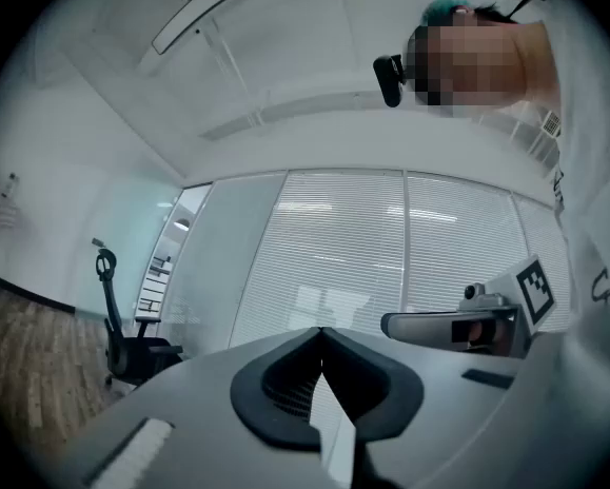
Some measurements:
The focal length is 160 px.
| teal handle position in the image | No teal handle in view |
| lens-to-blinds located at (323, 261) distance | 108 centimeters |
